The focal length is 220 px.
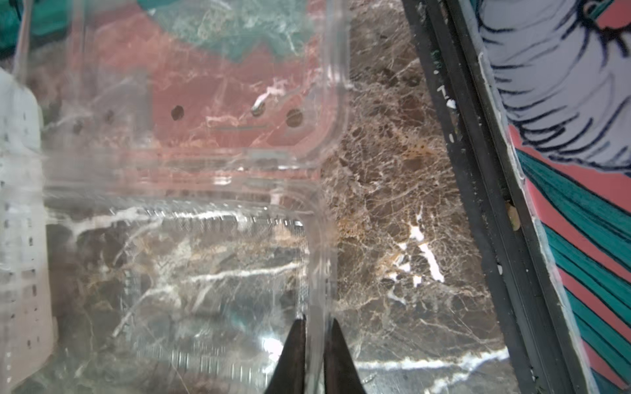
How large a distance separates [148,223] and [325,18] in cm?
19.6

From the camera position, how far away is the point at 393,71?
16.0 cm

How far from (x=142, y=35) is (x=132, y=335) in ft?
0.708

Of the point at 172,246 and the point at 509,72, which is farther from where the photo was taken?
the point at 509,72

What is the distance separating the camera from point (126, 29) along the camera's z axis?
0.581ft

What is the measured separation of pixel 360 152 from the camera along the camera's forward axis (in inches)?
6.21

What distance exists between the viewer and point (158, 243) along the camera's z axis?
16.4 centimetres

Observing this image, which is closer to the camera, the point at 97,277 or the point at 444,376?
the point at 444,376

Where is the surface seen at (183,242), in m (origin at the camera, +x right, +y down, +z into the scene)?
(-0.095, 0.027, 0.163)

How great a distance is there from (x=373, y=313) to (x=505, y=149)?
0.181m

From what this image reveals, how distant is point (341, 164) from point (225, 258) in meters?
0.105

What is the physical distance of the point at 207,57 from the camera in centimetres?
17.1

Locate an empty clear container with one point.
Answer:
[191,239]

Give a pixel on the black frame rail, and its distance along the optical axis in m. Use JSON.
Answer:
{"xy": [478, 170], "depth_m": 0.161}

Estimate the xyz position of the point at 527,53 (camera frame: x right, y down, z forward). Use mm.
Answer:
(165, -107, 170)

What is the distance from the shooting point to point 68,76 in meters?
0.177

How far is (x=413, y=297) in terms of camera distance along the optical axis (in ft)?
0.488

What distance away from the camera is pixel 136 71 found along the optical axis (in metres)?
0.174

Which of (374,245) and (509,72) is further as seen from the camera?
(509,72)
